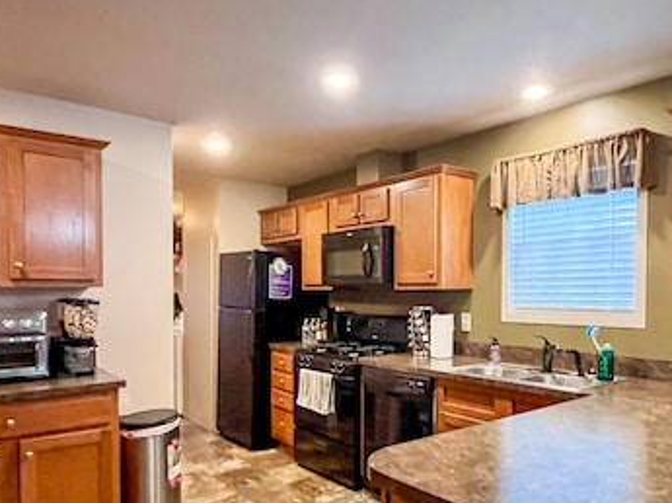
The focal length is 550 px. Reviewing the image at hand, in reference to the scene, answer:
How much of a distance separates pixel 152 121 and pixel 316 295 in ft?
6.95

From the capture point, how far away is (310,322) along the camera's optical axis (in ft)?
16.0

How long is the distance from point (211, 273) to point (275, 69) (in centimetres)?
285

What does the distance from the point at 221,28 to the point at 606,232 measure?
2312 mm

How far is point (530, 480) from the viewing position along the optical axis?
1.17 m

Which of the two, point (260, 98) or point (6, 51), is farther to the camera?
point (260, 98)

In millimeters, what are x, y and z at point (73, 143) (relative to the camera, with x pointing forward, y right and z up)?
(3193, -1397, 547)

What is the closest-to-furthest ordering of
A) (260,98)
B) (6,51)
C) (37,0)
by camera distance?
1. (37,0)
2. (6,51)
3. (260,98)

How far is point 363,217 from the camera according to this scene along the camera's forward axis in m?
4.36

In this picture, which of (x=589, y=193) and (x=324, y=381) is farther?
(x=324, y=381)

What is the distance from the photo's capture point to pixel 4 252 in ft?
9.71

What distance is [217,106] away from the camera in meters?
3.57

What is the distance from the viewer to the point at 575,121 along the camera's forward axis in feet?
10.9

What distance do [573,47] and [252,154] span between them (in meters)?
2.74

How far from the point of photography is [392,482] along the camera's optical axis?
1.22 m

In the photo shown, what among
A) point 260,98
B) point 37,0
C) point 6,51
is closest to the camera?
point 37,0

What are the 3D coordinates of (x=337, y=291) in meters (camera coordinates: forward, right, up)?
(5.05, 0.03, -0.39)

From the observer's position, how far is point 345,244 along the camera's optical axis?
14.5ft

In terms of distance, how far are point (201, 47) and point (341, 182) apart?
8.88ft

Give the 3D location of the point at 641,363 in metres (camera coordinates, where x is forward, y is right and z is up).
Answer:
(2.82, 1.68, -0.62)

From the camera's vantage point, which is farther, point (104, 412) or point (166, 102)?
point (166, 102)

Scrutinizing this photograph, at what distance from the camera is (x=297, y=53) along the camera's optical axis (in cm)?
283

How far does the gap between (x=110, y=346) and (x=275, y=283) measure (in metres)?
1.68
